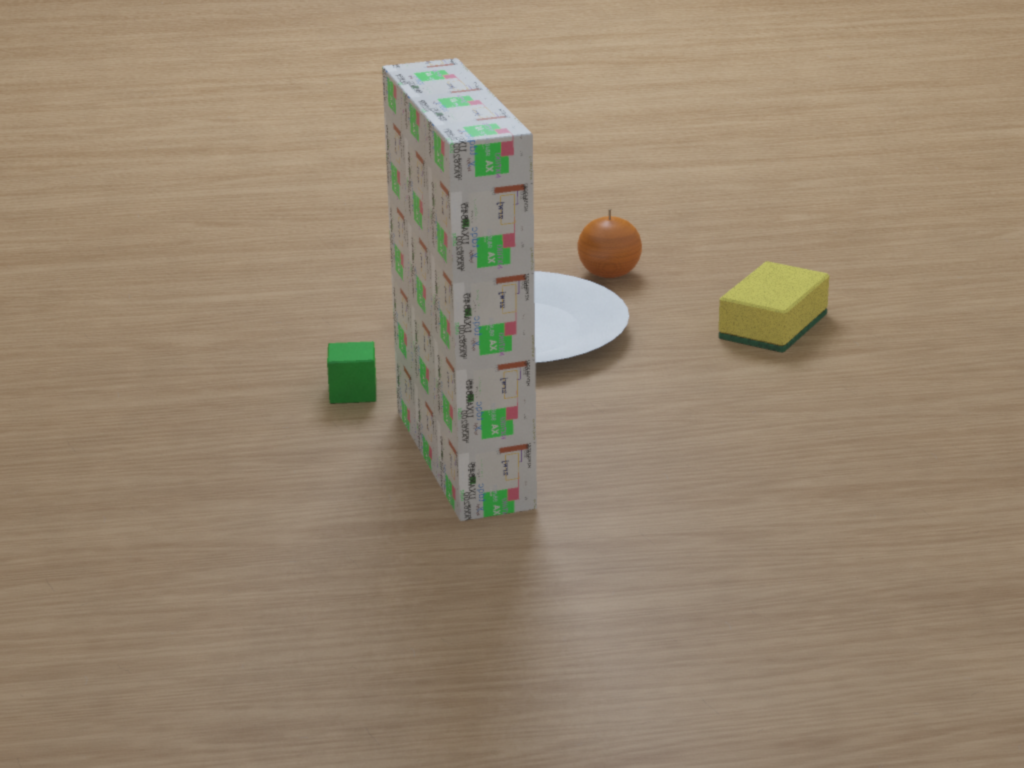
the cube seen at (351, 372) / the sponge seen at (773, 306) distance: 1.2 feet
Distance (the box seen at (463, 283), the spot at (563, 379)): 1.0 feet
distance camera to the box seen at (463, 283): 4.6 feet
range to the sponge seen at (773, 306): 5.7 feet
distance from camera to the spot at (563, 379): 5.6 feet
